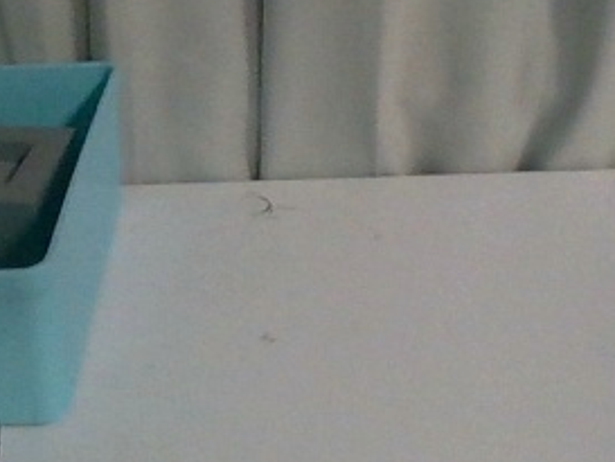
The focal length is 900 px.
farther from viewpoint the spot at pixel 323,156 vs the spot at pixel 611,327:
spot at pixel 323,156
the spot at pixel 559,264 → the spot at pixel 163,122 length (cm):
27.9
the spot at pixel 604,1 distance from lens (cm):
59.7
distance from camera to the spot at pixel 199,210 (cm):
62.6
the spot at pixel 559,264 distance from viewpoint (cm):
58.2
distance camera to the spot at pixel 163,122 (cm):
61.7
spatial distance the spot at pixel 199,210 to the spot at pixel 323,156 (cm):
9.8
est. distance the spot at pixel 568,253 to the spot at pixel 604,1 (cm):
16.8
